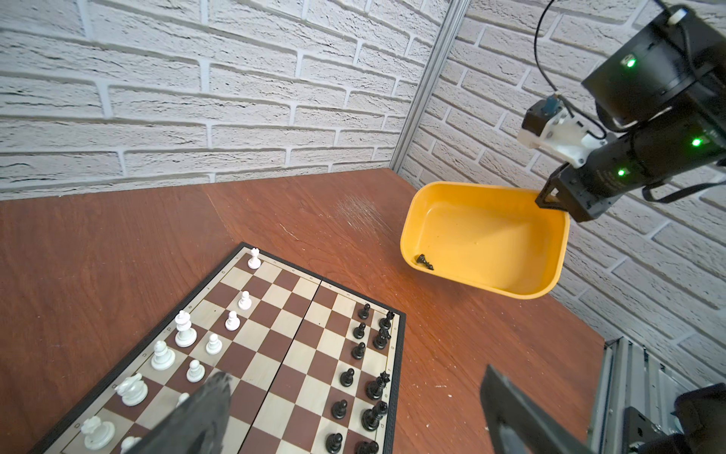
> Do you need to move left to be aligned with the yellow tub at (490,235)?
Nope.
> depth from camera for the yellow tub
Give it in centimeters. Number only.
46.5
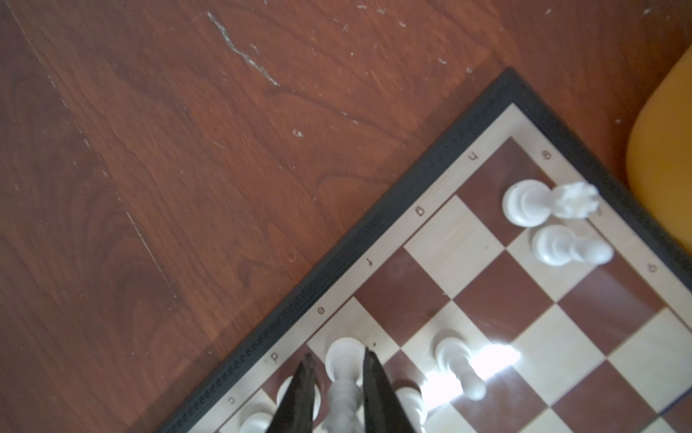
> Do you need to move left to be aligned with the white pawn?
Nope.
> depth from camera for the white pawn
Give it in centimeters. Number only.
10.6
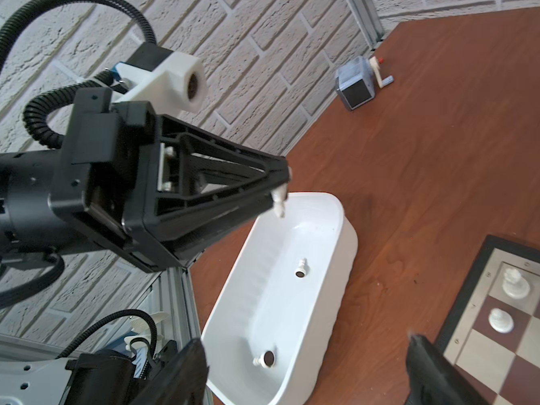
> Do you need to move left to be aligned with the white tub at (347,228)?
Nope.
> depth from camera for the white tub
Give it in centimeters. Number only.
33.2
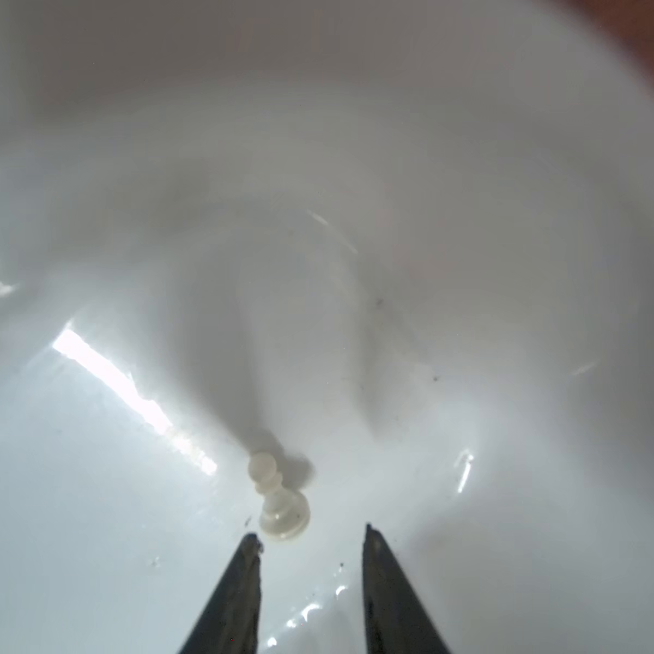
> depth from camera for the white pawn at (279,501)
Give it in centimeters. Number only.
11.6
